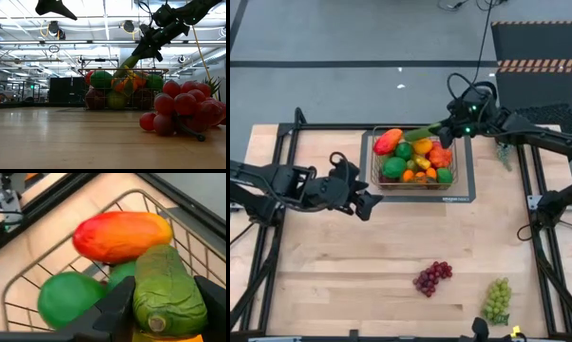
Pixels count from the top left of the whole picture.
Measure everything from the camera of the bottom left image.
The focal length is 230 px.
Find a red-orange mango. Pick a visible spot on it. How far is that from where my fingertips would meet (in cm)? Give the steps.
Where the fingertips would meet: pixel (163, 284), depth ≈ 10.9 cm
Red-orange mango: pixel (122, 235), depth ≈ 24.0 cm
Forward = object depth - fingertip depth = 24.0 - 10.9 = 13.1 cm
Right of the fingertips ≈ -3.0 cm
Down from the fingertips ≈ -2.9 cm
Total distance = sqrt(forward^2 + right^2 + down^2) = sqrt(13.1^2 + (-3.0)^2 + (-2.9)^2) = 13.7 cm
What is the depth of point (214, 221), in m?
0.352
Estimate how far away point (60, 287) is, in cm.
24.4
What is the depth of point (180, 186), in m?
1.740
